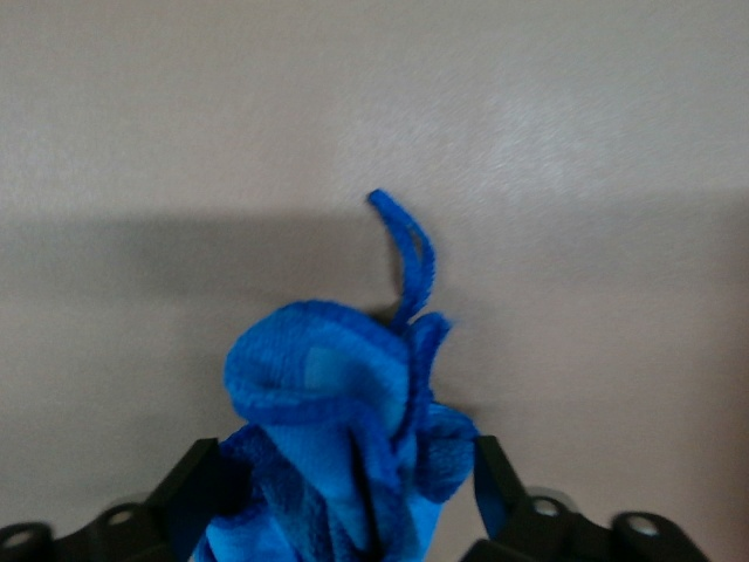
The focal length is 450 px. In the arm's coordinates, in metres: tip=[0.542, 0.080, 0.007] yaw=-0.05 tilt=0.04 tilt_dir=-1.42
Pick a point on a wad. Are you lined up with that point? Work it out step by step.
Wad: at (328, 398)
Going straight down, the gripper lands at: (347, 447)
Offset right in the picture ≈ -0.003 m
Offset up in the picture ≈ 0.034 m
Picture right, in the arm's axes = (cos(yaw), sin(yaw)) = (cos(-0.05), sin(-0.05)) = (0.999, -0.050)
Picture up, in the arm's axes = (-sin(yaw), cos(yaw)) = (0.050, 0.999)
Move = offset right × picture right + offset up × picture up = -0.003 × (0.999, -0.050) + 0.034 × (0.050, 0.999) = (-0.001, 0.034) m
Target = tip + move = (0.542, 0.080) + (-0.001, 0.034) = (0.541, 0.114) m
Length of the move = √((-0.001)² + 0.034²) = 0.034 m
Lined up (within 0.02 m)? 0.034 ≥ 0.02, so no
